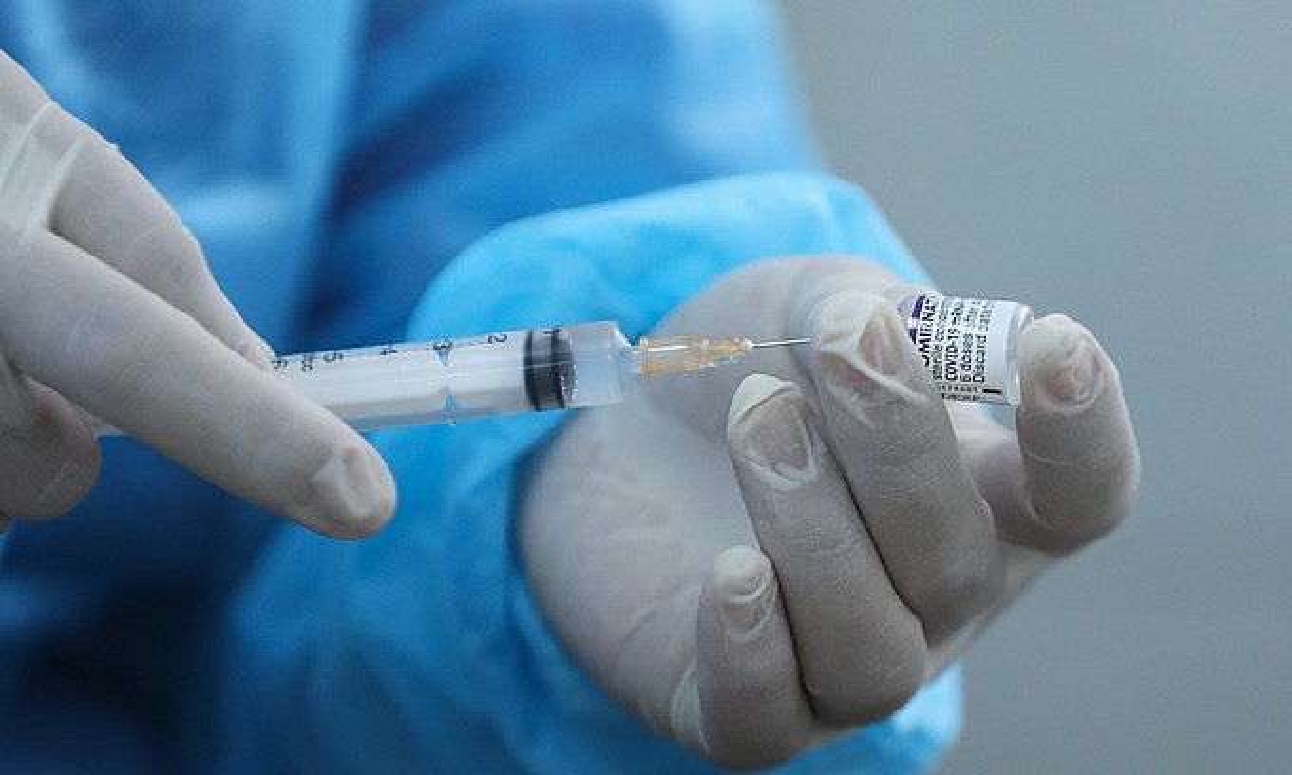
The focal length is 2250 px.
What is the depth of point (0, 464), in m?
0.355
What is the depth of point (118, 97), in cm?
40.8
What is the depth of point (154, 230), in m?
0.361
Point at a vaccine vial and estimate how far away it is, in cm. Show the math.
Location: (968, 344)
Edges: (903, 299), (1019, 390)
Span in pixels = √((1019 − 903)² + (390 − 299)²) = 147 px
Physical span ≈ 2.3 cm
Distance = focal length × physical span / span in pixels = 2250 × 2.3 / 147 = 35.2 cm
